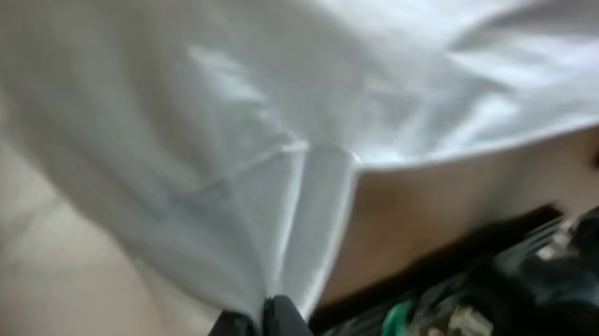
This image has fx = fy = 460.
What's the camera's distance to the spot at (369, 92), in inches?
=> It's roughly 12.4 inches from the lens.
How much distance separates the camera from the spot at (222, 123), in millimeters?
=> Approximately 256 millimeters.
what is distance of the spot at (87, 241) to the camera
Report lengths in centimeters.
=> That's 24.7 centimeters.
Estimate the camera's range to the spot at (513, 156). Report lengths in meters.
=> Roughly 0.509 meters.
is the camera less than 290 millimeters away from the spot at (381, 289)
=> no
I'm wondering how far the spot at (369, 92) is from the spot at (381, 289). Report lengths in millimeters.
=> It's about 247 millimeters.
